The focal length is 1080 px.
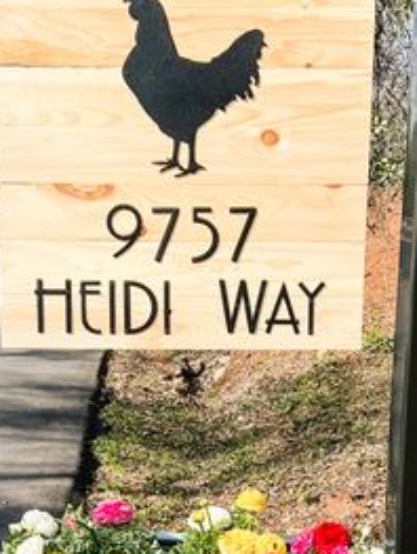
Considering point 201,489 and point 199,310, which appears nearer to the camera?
point 199,310

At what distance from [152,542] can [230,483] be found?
13.1ft

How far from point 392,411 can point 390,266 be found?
11.0m

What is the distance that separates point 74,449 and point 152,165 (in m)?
5.10

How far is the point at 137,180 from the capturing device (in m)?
2.34

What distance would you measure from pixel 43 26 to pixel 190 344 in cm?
74

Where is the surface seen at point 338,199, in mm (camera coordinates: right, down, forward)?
(279, -165, 2363)

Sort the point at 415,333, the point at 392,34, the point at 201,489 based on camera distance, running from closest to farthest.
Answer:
the point at 415,333 < the point at 201,489 < the point at 392,34

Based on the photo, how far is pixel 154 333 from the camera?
7.81 ft

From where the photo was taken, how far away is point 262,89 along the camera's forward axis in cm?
234

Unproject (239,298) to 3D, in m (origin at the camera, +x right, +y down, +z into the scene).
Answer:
(0.07, 0.05, 2.38)

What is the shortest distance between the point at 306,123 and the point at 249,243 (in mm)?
279

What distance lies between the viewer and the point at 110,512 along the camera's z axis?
2549 mm

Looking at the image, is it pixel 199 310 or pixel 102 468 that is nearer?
pixel 199 310

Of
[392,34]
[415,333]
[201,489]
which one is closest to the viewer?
[415,333]

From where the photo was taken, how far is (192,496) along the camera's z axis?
243 inches

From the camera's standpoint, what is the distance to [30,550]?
7.63 ft

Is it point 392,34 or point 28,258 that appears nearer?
point 28,258

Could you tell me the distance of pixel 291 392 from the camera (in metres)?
8.54

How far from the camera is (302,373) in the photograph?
357 inches

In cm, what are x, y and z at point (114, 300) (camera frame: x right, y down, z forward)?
(-21, 5, 237)

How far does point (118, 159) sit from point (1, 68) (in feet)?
1.01

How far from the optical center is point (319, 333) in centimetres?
240
